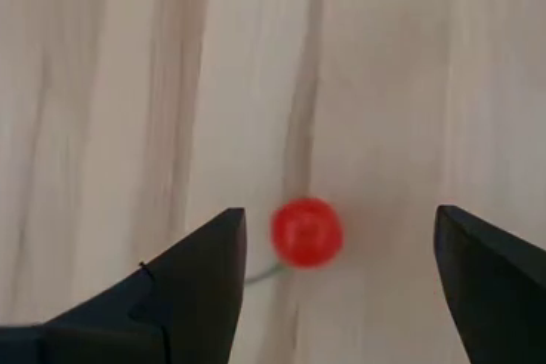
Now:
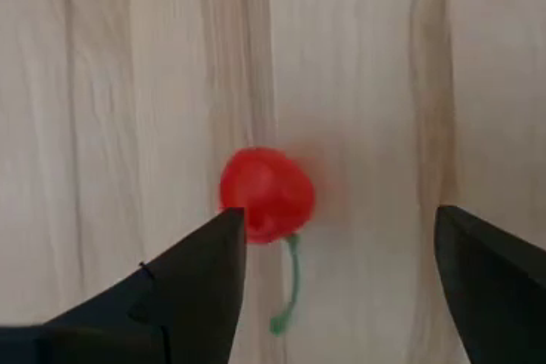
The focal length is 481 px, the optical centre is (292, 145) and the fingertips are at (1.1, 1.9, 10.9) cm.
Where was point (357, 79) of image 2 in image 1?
[250, 156]
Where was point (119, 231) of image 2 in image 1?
[54, 246]
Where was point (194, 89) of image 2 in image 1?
[134, 150]
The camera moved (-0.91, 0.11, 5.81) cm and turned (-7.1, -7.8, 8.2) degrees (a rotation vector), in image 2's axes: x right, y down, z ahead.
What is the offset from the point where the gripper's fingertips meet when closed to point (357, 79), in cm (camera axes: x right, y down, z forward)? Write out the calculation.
In image 1: (250, 156)
Lens distortion: small
With the camera's turn undone = (250, 156) rotated by (7.1, 7.8, -8.2) degrees = (313, 98)
Shift in x = 313 - 357 = -44 px
Pixels from centre = 313 - 292 = 21 px
Depth = (focal length × move right - pixels from centre × move ahead) / shift = (481 × (-0.91) - 21 × 5.81) / (-44) = (-437.71 - 122.01) / (-44) = -559.72 / (-44) = 12.7 cm
Right of the camera = (x - centre x) × depth / focal length = (357 - 292) × 12.7 / 481 = 1.7 cm
Down from the camera = (y - centre y) × depth / focal length = (79 - 145) × 12.7 / 481 = -1.7 cm
Offset = (right, down, depth) - fingertips = (1.7, -1.7, 12.7) - (1.1, 1.9, 10.9) = (0.6, -3.6, 1.8) cm
Is that point where the fingertips would close? no
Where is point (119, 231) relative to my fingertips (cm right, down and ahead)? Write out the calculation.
In image 1: (54, 246)
Lens distortion: small
With the camera's turn undone = (54, 246) rotated by (7.1, 7.8, -8.2) degrees = (146, 207)
Shift in x = 146 - 119 = 27 px
Pixels from centre = 146 - 292 = -146 px
Depth = (focal length × move right - pixels from centre × move ahead) / shift = (481 × (-0.91) - (-146) × 5.81) / 27 = (-437.71 - (-848.26)) / 27 = 410.55 / 27 = 15.2 cm
Right of the camera = (x - centre x) × depth / focal length = (119 - 292) × 15.2 / 481 = -5.5 cm
Down from the camera = (y - centre y) × depth / focal length = (231 - 145) × 15.2 / 481 = 2.7 cm
Offset = (right, down, depth) - fingertips = (-5.5, 2.7, 15.2) - (1.1, 1.9, 10.9) = (-6.6, 0.8, 4.3) cm
Is that point where the fingertips would close? no
